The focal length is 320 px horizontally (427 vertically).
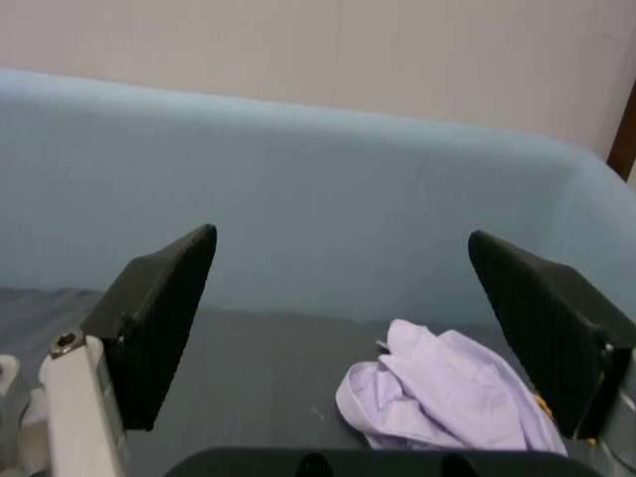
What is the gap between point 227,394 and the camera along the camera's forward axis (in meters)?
0.532

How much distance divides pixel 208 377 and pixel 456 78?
67.3cm

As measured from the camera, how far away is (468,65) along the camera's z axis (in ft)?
2.247

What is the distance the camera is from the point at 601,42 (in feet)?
2.238

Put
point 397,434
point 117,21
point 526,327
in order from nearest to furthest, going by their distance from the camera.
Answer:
point 526,327, point 397,434, point 117,21

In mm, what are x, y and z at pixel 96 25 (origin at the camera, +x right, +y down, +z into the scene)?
(-447, -332, 656)

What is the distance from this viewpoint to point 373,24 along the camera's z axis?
2.168ft

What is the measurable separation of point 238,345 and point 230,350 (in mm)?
18

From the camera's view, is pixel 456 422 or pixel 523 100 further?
pixel 523 100

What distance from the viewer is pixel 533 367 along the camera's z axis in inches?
3.82

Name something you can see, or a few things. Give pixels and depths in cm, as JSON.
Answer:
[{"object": "garment", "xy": [437, 398], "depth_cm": 47.4}]

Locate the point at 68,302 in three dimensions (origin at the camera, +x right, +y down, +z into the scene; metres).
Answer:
(-0.532, 0.099, 0.691)

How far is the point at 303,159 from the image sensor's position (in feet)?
2.068

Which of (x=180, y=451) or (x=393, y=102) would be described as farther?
(x=393, y=102)

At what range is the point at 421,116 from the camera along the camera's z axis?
71.8cm

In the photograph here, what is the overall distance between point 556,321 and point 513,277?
1.8cm

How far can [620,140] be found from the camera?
718mm

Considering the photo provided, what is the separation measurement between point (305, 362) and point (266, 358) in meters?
0.072
